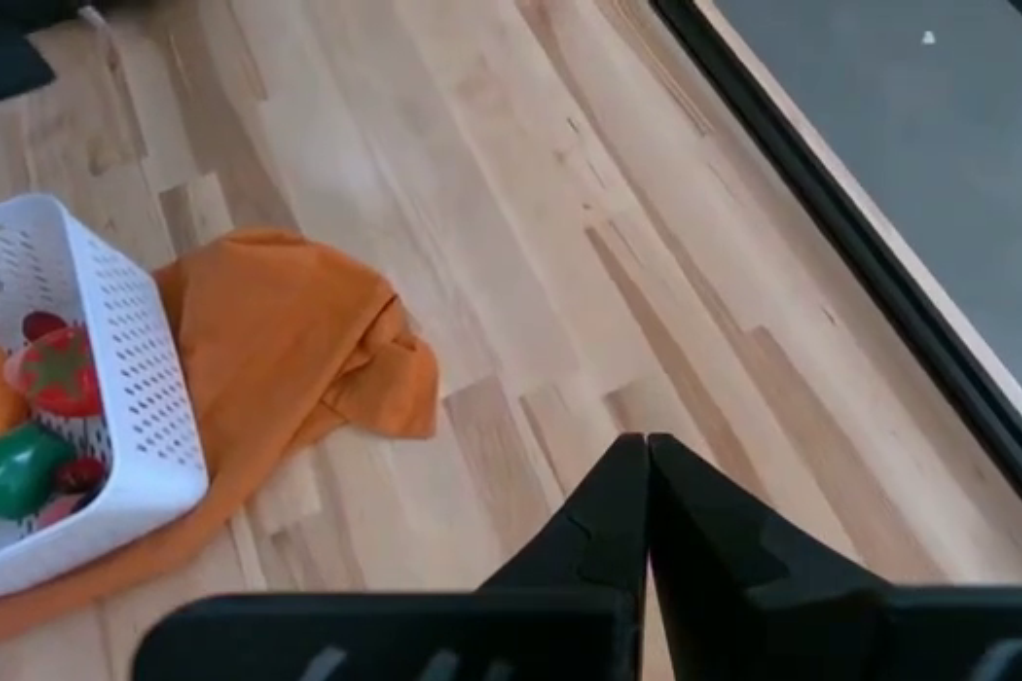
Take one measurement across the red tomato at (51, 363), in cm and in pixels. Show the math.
Actual size ≈ 4.9 cm
Edge pixels: (46, 332), (60, 415)
Size in the image = √((60 - 46)² + (415 - 332)²) = 84 px
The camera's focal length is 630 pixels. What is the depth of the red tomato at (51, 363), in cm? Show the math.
Depth = focal length × actual size / size in the image = 630 × 4.9 / 84 = 36.8 cm
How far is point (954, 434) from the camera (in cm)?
37.5
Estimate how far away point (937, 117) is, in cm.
151.7
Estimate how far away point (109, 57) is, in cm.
52.6
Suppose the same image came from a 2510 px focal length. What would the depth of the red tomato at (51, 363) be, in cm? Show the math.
Depth = focal length × actual size / size in the image = 2510 × 4.9 / 84 = 146.4 cm
